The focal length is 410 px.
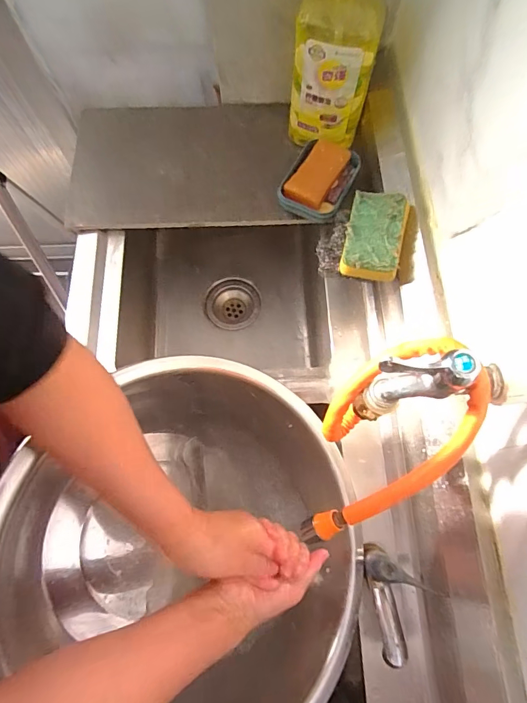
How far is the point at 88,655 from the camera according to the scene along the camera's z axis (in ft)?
0.989

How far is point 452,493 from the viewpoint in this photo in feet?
1.419

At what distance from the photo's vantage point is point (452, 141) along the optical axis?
46.4cm

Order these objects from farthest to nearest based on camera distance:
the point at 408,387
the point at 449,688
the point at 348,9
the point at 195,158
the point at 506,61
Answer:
the point at 195,158 → the point at 348,9 → the point at 449,688 → the point at 506,61 → the point at 408,387

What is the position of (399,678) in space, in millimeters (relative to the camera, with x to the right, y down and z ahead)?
(157, 377, 473)

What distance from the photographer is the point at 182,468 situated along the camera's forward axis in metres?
0.576

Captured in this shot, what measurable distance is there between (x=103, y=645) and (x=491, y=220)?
50.0cm

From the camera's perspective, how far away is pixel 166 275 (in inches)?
32.50

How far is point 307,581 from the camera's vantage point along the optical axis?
0.441m

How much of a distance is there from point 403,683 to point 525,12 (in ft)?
2.254

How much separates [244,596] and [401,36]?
0.796 meters

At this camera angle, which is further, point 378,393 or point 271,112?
point 271,112

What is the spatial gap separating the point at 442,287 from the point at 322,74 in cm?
34.4

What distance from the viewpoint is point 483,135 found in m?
0.410

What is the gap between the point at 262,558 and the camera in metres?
0.417

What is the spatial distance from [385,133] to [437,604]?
681 millimetres

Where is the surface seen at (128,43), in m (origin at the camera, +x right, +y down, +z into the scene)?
(-0.277, -0.630, 0.839)

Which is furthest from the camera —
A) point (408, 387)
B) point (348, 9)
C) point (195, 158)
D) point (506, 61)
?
point (195, 158)

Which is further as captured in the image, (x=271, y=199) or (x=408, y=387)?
(x=271, y=199)

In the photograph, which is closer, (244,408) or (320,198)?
(244,408)

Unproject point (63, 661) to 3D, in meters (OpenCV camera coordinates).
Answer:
(-0.141, 0.219, 0.289)

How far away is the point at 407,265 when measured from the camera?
52.5cm

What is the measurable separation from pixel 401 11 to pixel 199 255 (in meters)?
0.522
